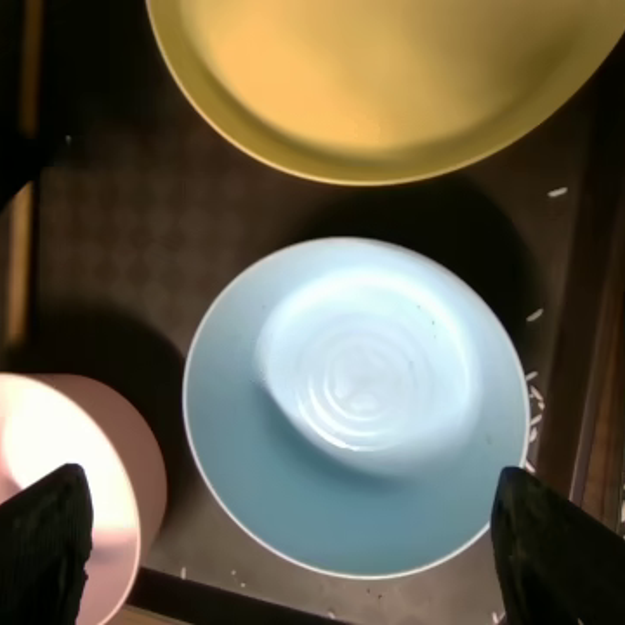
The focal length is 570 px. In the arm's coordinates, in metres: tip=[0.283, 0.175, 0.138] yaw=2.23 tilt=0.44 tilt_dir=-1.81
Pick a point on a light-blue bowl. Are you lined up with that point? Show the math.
Light-blue bowl: pixel (356, 398)
Going straight down, the gripper lands at: (385, 366)
Offset right in the picture ≈ -0.011 m
Offset up in the picture ≈ -0.014 m
Picture right, in the arm's axes = (cos(yaw), sin(yaw)) = (cos(2.23), sin(2.23)) = (-0.612, 0.790)
Picture up, in the arm's axes = (-sin(yaw), cos(yaw)) = (-0.790, -0.612)
Move = offset right × picture right + offset up × picture up = -0.011 × (-0.612, 0.790) + (-0.014) × (-0.790, -0.612) = (0.018, 0.000) m
Target = tip + move = (0.283, 0.175) + (0.018, 0.000) = (0.301, 0.175) m
Length of the move = √(0.018² + 0.000²) = 0.018 m
Lined up (within 0.02 m)? 0.018 < 0.02, so yes
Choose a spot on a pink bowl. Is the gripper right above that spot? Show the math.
Pink bowl: pixel (9, 426)
Going straight down, the gripper lands at: (385, 366)
Offset right in the picture ≈ -0.189 m
Offset up in the picture ≈ -0.042 m
Picture right, in the arm's axes = (cos(yaw), sin(yaw)) = (cos(2.23), sin(2.23)) = (-0.612, 0.790)
Picture up, in the arm's axes = (-sin(yaw), cos(yaw)) = (-0.790, -0.612)
Move = offset right × picture right + offset up × picture up = -0.189 × (-0.612, 0.790) + (-0.042) × (-0.790, -0.612) = (0.149, -0.124) m
Target = tip + move = (0.283, 0.175) + (0.149, -0.124) = (0.432, 0.051) m
Length of the move = √(0.149² + (-0.124)²) = 0.194 m
Lined up (within 0.02 m)? 0.194 ≥ 0.02, so no
